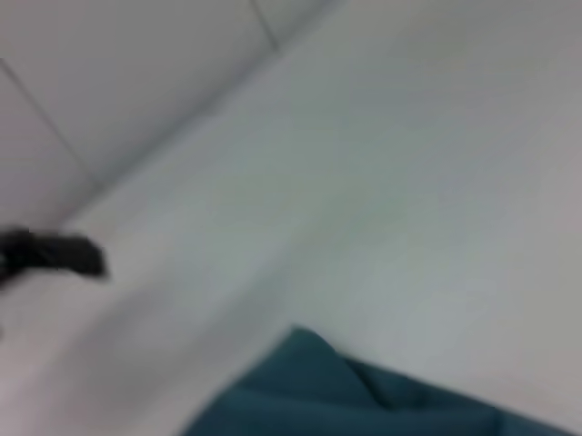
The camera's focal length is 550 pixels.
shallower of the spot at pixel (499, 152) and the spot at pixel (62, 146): spot at pixel (499, 152)
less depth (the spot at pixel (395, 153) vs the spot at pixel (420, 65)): spot at pixel (395, 153)
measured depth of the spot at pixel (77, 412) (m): 0.39
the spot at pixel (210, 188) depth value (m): 0.57
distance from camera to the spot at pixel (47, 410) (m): 0.41
